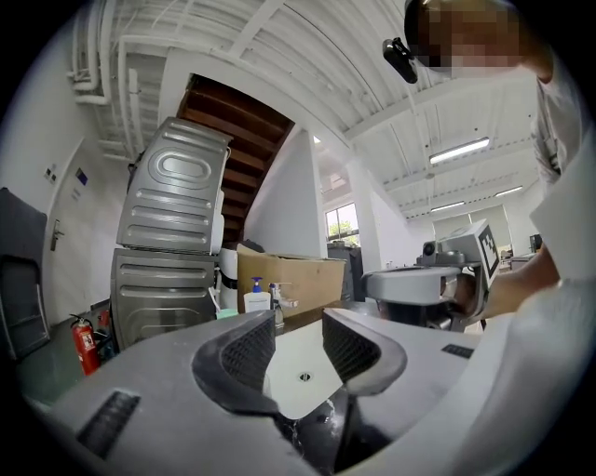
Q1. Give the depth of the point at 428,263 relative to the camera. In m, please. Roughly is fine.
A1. Estimated at 0.14 metres.

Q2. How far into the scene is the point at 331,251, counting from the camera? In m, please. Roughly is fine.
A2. That's 1.47 metres.

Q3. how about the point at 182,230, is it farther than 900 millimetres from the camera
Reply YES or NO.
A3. NO

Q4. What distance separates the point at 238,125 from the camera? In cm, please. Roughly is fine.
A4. Estimated at 136 centimetres.

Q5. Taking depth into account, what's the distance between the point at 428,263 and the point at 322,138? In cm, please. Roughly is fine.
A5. roughly 203 centimetres

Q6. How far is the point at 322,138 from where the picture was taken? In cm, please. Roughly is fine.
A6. The point at 322,138 sits about 163 centimetres away.

